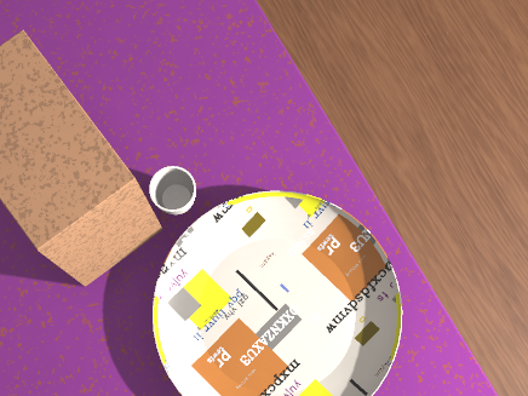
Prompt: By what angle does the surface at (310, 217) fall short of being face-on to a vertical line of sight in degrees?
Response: 24°

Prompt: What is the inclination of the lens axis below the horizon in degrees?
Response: 78°

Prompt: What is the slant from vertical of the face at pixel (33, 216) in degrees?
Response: 90°

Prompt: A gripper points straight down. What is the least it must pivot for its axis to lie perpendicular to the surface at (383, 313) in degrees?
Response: 25°

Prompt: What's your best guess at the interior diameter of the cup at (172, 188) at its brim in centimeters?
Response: 4.2 cm

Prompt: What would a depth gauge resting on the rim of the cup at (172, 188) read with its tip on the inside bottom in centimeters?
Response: 4.5 cm

